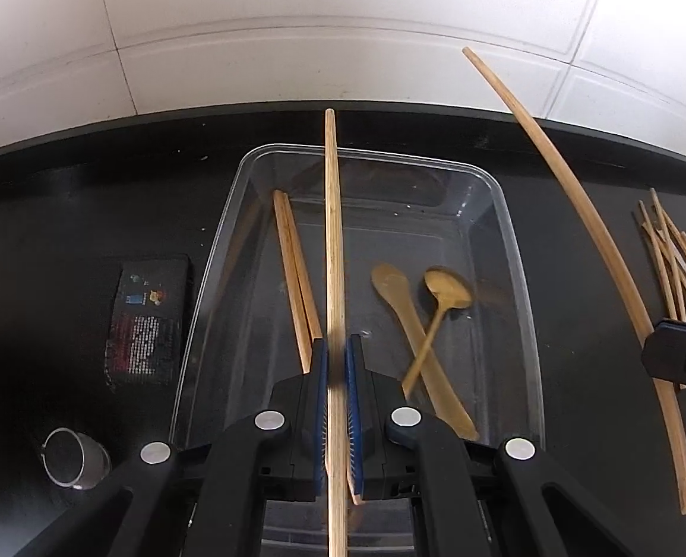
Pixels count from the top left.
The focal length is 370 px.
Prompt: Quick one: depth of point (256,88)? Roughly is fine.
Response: 11 in

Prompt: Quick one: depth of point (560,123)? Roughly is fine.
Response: 13 in

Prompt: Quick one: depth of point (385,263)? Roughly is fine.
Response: 10 in

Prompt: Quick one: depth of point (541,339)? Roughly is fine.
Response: 9 in

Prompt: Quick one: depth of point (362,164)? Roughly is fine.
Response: 10 in

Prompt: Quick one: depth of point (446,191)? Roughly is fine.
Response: 11 in

